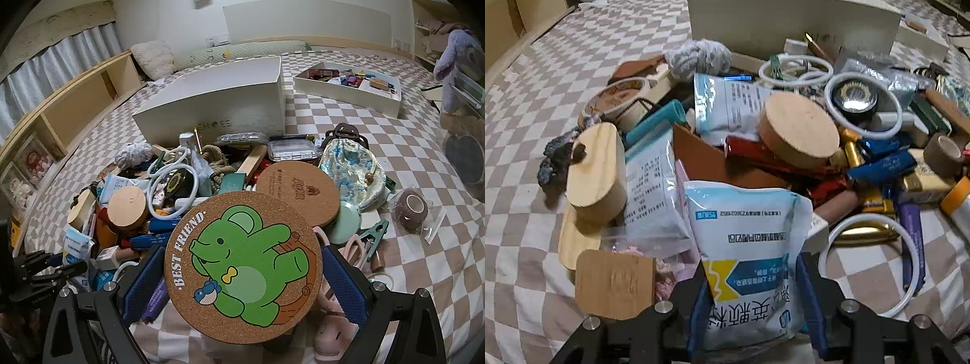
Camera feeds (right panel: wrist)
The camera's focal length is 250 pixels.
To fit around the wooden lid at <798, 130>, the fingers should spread 0.064 m.
